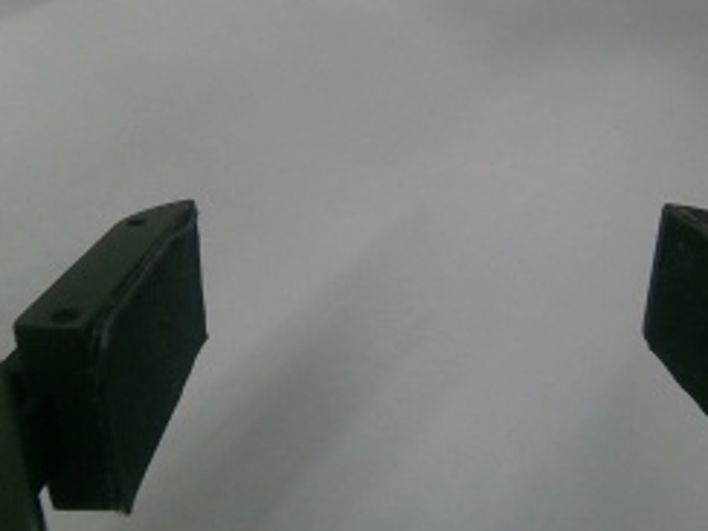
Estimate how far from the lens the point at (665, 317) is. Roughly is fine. roughly 0.10 metres
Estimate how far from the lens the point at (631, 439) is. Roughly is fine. roughly 0.16 metres
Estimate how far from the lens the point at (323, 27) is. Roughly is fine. roughly 0.21 metres
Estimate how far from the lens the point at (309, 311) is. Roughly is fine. roughly 0.16 metres
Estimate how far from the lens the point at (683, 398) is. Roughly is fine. roughly 0.17 metres
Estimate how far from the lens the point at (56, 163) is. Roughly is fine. roughly 0.17 metres
